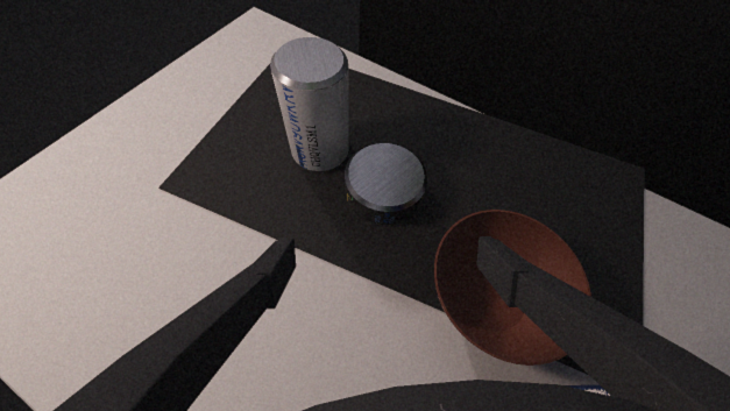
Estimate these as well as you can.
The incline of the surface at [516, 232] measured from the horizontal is 61°.
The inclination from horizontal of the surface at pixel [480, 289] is 0°.
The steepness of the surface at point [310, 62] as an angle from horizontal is 0°.
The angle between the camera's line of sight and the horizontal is 61°.
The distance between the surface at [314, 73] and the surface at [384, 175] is 115 millimeters.
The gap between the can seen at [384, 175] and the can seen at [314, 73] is 15 millimeters.
